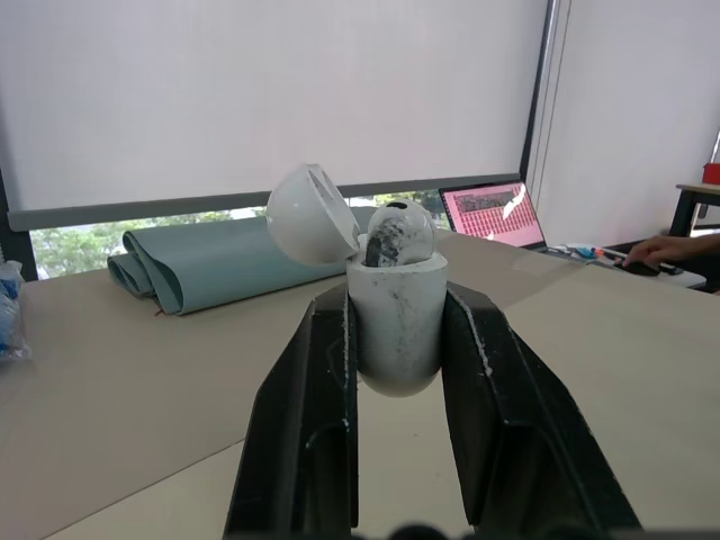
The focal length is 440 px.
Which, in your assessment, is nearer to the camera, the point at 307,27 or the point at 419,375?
the point at 419,375

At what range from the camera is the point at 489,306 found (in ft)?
0.26

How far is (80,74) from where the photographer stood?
2.059ft

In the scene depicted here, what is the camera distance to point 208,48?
72.9 cm

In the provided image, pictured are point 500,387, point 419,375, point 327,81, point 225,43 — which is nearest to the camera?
point 500,387

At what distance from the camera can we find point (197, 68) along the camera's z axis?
0.73m

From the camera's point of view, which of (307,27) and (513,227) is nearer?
(307,27)

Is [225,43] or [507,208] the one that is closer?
[225,43]

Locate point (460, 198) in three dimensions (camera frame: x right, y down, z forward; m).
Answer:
(0.242, -0.176, 1.090)

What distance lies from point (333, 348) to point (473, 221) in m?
1.06

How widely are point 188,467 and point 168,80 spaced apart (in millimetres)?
654

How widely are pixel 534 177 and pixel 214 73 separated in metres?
0.99

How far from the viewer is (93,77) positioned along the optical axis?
63.8 cm

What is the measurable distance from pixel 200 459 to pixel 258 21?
2.480 ft

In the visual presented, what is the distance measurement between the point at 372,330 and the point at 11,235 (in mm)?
720

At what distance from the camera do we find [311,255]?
86 millimetres

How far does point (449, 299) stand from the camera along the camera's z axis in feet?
0.28

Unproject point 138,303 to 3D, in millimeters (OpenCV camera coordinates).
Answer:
(-227, 34, 449)

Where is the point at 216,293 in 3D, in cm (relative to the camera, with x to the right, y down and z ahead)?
(-14.3, 2.2, 43.4)

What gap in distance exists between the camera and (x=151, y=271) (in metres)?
0.44

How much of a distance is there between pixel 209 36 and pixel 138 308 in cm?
51.3

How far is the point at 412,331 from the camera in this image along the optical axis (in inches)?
3.22

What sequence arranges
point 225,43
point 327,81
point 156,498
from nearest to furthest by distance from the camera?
point 156,498 < point 225,43 < point 327,81
